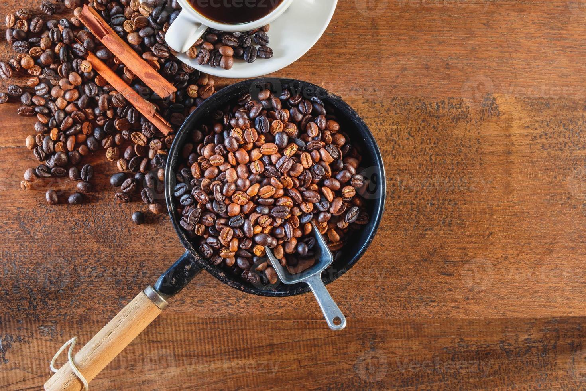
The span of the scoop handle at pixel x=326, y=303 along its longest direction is 4 cm.
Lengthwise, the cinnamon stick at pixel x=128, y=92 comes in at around 12 cm.
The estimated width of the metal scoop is 4 cm.
